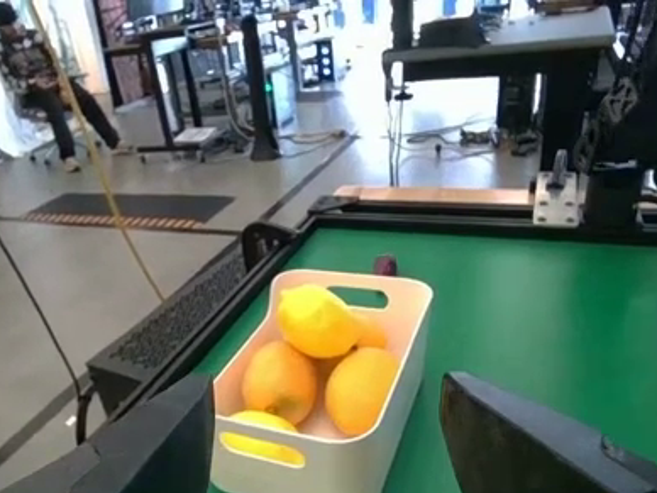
**Which way must you shift to be aligned with the yellow lemon at (248, 446): left or right? Answer in a sentence.**
In this image, the yellow lemon at (248, 446) sits on the gripper's left.

**Which way must you shift to be aligned with the orange fruit at (281, 375): left or right? Answer in a sentence.**
In this image, the orange fruit at (281, 375) sits on the gripper's left.

**How far should the end effector advance along its axis to be level with the orange fruit at (281, 375)? Answer in a sentence.**
The along-axis distance from the fingertips to the orange fruit at (281, 375) works out to 26.9 cm.

**Tell me how far into the scene the yellow lemon at (248, 446) sits, measured from the camera. Answer in a sentence.**
The picture puts the yellow lemon at (248, 446) at a depth of 34.7 cm.

